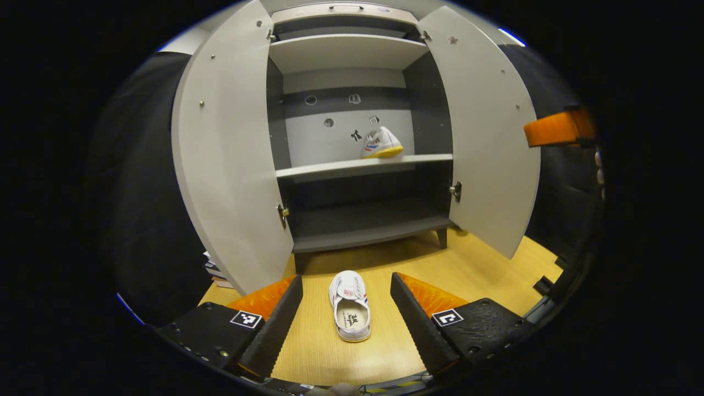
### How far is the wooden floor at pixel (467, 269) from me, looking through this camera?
The depth is 39.0 centimetres.

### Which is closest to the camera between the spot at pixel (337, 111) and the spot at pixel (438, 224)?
That's the spot at pixel (438, 224).

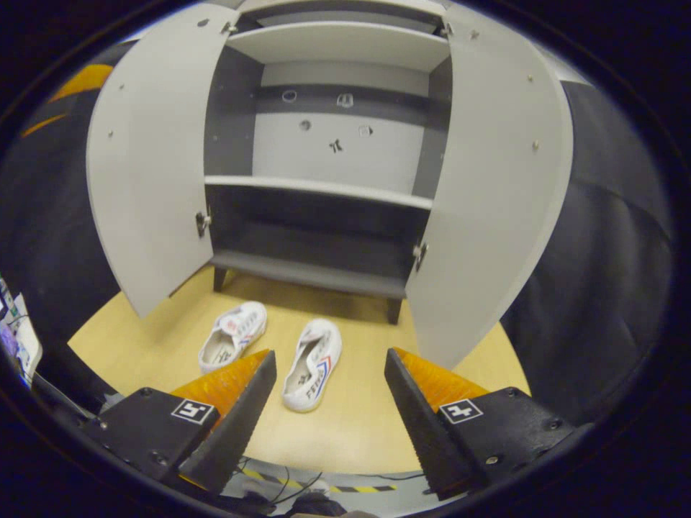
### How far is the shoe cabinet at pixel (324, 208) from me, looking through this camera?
The depth is 68.0 centimetres.

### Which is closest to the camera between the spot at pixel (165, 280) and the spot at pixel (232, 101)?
That's the spot at pixel (165, 280).

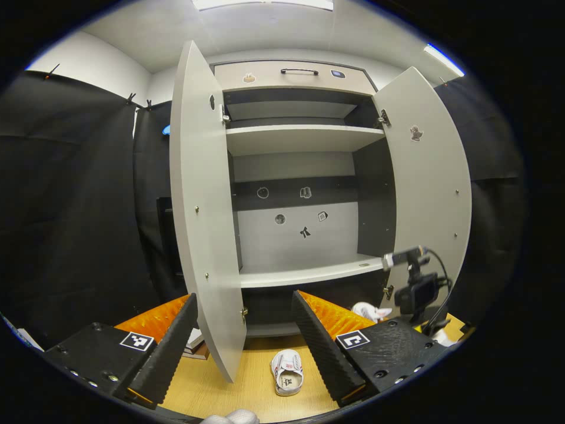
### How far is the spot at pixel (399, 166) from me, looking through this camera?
The depth is 43.1 centimetres.

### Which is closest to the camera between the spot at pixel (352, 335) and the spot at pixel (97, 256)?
That's the spot at pixel (352, 335).

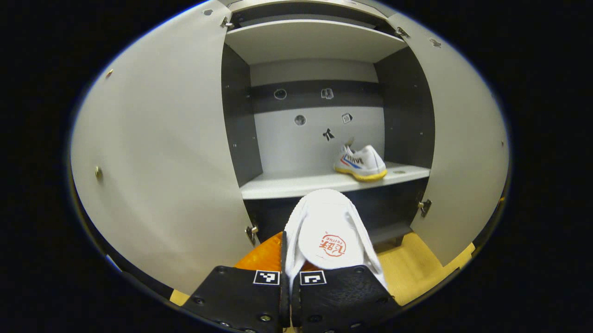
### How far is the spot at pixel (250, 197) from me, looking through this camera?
The depth is 28.8 centimetres.

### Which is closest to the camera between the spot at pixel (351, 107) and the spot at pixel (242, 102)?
That's the spot at pixel (242, 102).

